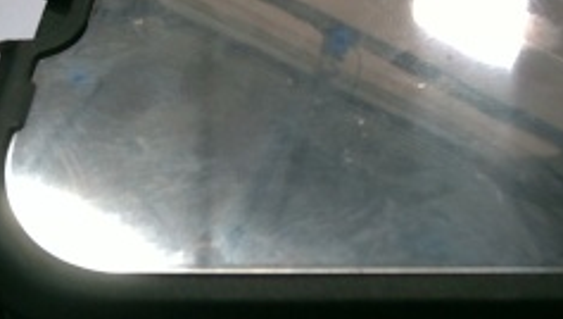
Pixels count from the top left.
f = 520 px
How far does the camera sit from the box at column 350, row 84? 3.0 inches
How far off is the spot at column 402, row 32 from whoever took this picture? 3.2 inches
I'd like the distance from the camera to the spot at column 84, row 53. 3.1 inches
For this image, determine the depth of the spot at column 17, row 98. 2.9 inches
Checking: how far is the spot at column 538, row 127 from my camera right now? 2.9 inches
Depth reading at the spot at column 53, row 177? 2.7 inches
